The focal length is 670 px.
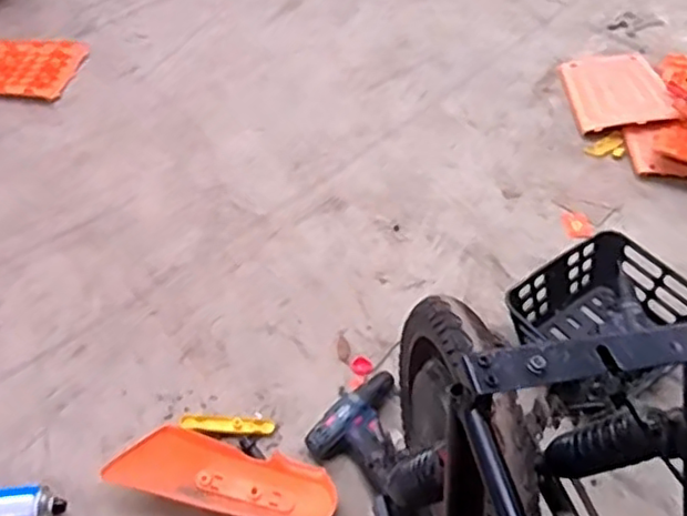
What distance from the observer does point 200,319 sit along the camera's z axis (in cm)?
133.4

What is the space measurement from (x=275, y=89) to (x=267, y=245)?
2.094 feet

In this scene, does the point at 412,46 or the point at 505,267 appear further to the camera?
the point at 412,46

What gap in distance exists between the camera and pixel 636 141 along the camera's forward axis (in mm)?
1743

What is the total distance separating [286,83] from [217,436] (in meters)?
1.140

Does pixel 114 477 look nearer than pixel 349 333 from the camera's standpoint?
Yes

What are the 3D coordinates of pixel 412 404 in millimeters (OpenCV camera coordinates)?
(103, 211, 1003)

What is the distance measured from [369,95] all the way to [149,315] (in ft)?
3.111

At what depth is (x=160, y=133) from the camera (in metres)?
1.757

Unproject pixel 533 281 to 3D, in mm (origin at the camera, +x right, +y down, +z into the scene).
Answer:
(367, 42, 1293)

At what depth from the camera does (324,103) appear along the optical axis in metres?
1.881

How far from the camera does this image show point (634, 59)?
2042 mm

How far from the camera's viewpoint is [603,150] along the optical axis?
1758mm

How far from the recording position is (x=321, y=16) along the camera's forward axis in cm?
228.3

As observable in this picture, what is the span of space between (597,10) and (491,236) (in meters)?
1.345

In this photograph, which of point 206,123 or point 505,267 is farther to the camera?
point 206,123

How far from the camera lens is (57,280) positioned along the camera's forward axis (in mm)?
1394

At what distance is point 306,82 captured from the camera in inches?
77.03

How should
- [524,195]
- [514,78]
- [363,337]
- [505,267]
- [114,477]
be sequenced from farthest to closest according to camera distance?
[514,78]
[524,195]
[505,267]
[363,337]
[114,477]

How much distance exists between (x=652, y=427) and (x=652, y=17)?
222.2 centimetres

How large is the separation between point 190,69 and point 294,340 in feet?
3.411

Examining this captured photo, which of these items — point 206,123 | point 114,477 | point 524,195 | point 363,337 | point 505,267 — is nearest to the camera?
point 114,477

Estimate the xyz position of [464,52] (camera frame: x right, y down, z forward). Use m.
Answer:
(0.402, -0.678, 2.157)
